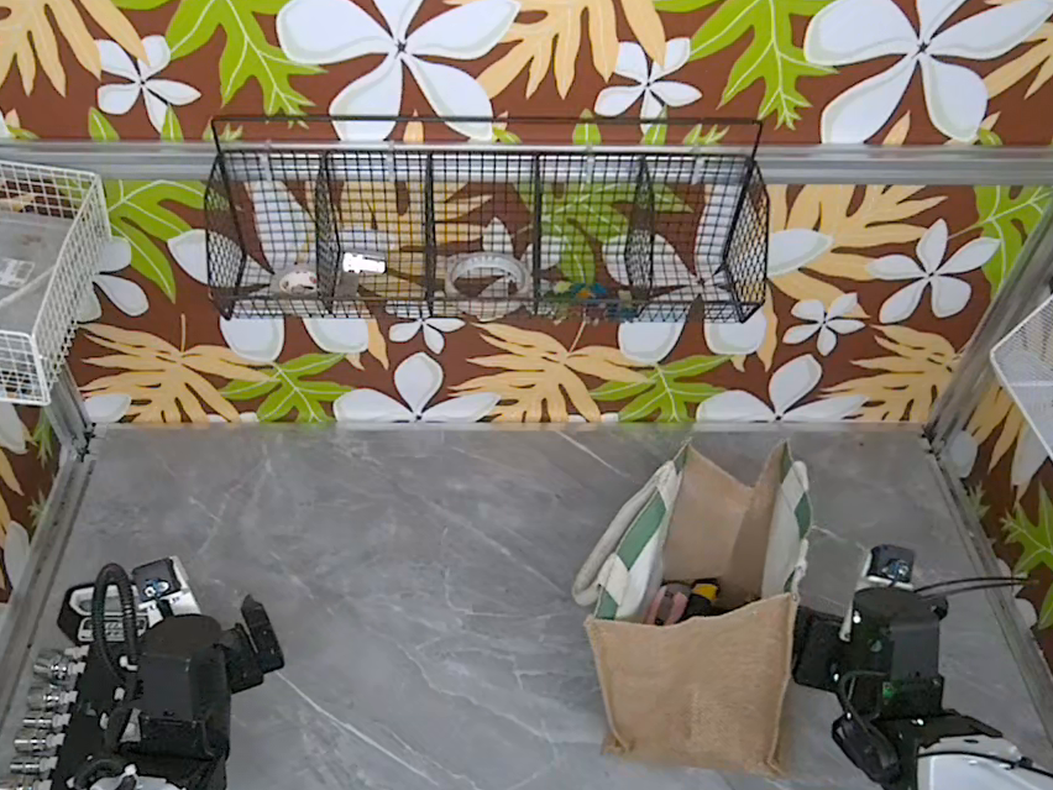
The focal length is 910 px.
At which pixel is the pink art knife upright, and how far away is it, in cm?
(670, 606), 99.7 cm
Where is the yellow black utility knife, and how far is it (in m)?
(702, 597), 1.019 m
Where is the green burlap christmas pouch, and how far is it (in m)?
(716, 695), 0.868 m
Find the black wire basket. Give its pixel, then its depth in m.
(434, 216), 0.981 m
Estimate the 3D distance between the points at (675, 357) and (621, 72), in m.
0.386
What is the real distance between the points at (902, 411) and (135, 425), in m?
1.066
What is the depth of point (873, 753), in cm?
67.5
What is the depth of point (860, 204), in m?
1.004
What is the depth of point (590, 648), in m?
0.797
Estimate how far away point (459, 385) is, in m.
1.223
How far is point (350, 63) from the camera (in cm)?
87.8
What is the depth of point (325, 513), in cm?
113.9
